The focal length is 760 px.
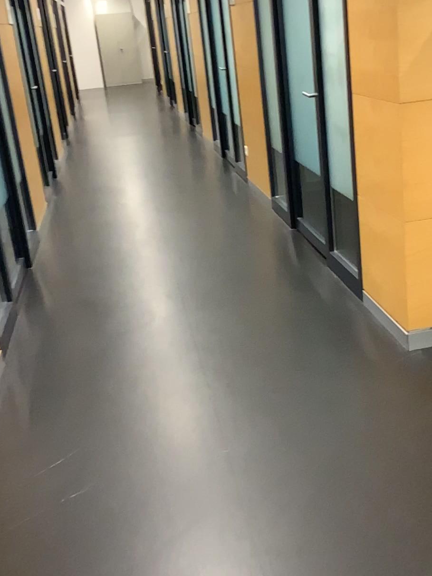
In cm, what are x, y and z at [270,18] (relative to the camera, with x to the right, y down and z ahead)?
(35, -177, 484)

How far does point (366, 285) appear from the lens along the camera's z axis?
3593mm

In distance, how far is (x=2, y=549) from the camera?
7.77 feet

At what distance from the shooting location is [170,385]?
10.7 ft

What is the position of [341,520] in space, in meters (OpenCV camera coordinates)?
(0.38, 0.69, 2.28)

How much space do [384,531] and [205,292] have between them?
220 centimetres

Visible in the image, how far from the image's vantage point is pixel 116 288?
4.45 meters

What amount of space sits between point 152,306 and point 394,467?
1923 mm

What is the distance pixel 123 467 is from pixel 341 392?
90cm

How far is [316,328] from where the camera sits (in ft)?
12.0

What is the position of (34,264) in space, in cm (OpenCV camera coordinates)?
(-119, -16, 507)

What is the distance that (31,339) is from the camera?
3895mm

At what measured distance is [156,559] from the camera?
2232 mm

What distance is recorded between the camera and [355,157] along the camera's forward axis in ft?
10.5

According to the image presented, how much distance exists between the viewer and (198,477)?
259cm
